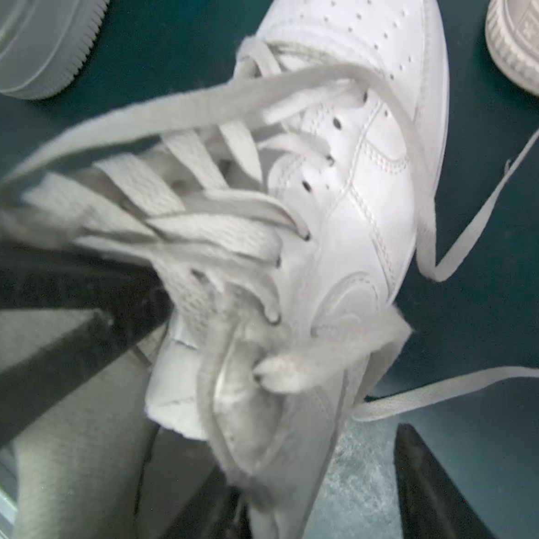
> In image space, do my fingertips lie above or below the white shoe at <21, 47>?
Below
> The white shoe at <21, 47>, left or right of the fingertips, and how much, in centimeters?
Left by 17 centimeters
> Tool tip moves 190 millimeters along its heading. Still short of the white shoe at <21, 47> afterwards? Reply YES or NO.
NO
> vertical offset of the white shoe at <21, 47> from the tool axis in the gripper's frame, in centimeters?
Up by 12 centimeters
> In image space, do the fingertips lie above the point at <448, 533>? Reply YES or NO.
YES
